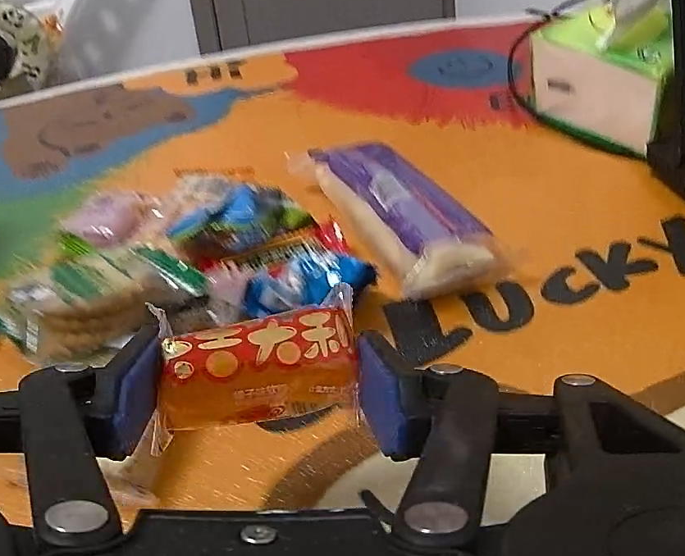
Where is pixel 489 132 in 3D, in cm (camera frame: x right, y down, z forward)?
(9.7, -9.2, 38.3)

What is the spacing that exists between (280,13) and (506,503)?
1.888 meters

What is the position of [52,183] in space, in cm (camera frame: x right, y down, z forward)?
(-19.7, -6.2, 38.1)

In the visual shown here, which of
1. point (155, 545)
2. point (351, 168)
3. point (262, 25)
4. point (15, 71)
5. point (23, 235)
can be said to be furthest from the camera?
point (262, 25)

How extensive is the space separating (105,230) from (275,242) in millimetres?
88

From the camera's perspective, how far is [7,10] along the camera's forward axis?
1317mm

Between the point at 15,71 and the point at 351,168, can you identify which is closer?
the point at 351,168

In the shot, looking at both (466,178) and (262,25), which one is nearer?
(466,178)

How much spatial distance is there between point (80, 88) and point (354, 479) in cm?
47.5

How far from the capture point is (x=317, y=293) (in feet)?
0.774

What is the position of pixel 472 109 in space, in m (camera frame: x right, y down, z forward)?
(0.093, -0.115, 0.411)

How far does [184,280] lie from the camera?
0.739 ft

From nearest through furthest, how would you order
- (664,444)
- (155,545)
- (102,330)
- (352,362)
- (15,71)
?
(155,545) < (664,444) < (352,362) < (102,330) < (15,71)

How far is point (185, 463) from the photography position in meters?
0.209

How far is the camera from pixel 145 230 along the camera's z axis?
0.282m

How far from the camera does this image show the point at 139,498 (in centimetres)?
18.8

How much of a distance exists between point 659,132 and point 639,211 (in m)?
0.060

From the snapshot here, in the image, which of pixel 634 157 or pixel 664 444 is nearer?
pixel 664 444

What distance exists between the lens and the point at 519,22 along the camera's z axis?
1.816 ft

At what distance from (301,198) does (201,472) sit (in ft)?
0.587

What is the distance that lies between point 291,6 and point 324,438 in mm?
1849

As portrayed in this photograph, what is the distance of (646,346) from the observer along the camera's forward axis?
0.765ft

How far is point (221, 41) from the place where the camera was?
1.836 metres
